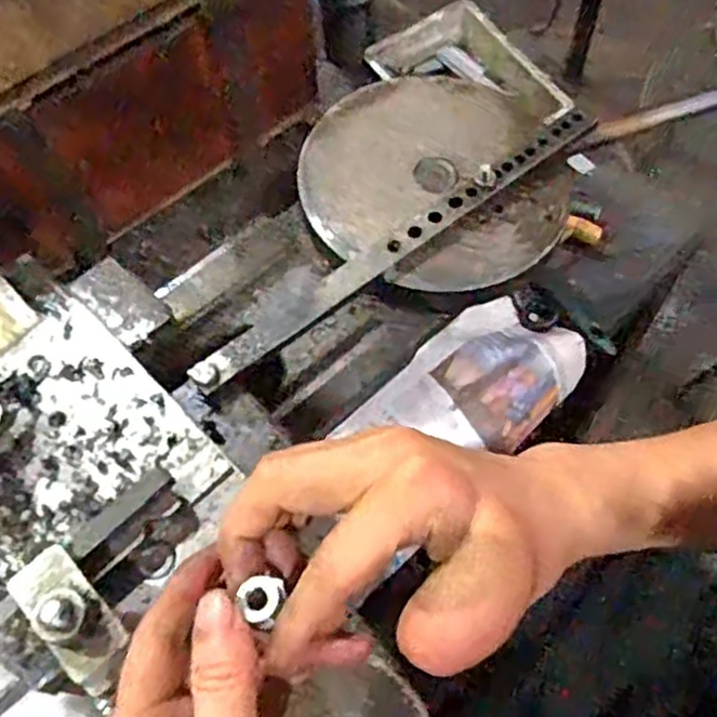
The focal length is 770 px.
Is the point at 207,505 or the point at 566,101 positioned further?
the point at 566,101

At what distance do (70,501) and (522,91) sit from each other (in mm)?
552

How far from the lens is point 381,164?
21.65 inches

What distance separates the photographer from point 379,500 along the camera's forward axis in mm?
253

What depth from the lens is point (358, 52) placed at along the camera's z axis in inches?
29.25

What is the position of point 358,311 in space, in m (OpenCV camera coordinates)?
(0.001, -0.032, 0.533)

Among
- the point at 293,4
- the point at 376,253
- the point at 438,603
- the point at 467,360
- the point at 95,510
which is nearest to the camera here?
the point at 438,603

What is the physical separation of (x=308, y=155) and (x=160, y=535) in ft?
0.95

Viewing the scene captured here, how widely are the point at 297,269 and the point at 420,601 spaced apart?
338mm

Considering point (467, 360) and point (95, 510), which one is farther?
point (467, 360)

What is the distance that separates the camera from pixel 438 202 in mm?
523

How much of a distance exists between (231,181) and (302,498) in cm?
52.0

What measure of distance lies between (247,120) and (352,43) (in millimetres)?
127

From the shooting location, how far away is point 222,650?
25.3 centimetres

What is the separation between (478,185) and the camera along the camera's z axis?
0.52 metres

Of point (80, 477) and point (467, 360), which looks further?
point (467, 360)

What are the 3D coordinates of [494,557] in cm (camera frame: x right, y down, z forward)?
(4.5, 6.5, 25.0)

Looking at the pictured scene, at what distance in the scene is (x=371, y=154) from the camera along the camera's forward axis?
554mm

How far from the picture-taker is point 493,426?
1.910 feet

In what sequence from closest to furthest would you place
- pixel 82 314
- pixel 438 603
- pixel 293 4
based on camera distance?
pixel 438 603, pixel 82 314, pixel 293 4

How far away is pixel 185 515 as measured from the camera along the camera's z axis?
1.242 ft

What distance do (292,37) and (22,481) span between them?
1.551 ft

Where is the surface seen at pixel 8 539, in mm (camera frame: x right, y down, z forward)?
(-165, 86, 377)
